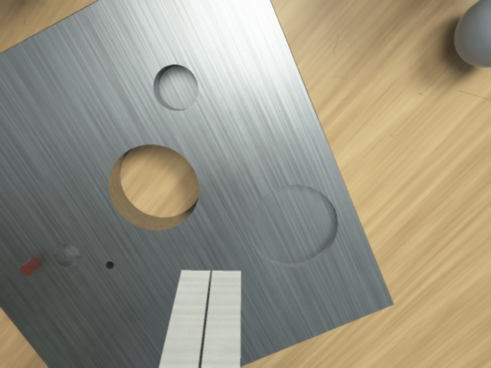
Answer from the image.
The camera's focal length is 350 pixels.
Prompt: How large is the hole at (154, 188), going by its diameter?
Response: 1.8 inches.

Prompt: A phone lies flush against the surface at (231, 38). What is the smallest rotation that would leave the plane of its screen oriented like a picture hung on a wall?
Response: 90°.

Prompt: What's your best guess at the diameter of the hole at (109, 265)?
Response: 0.2 inches.

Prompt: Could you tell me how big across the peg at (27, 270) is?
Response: 0.3 inches.

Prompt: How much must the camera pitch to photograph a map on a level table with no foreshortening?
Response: 16°.

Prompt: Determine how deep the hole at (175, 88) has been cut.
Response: 0.5 inches.

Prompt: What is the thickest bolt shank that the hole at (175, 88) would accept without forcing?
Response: 0.9 inches.

